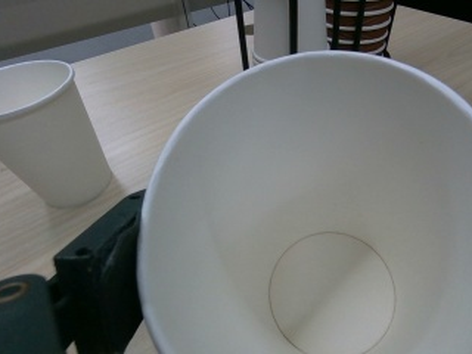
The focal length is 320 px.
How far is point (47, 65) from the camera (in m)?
0.233
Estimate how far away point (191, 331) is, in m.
0.071
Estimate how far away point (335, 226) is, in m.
0.143
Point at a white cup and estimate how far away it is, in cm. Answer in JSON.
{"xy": [36, 130], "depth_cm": 19.9}
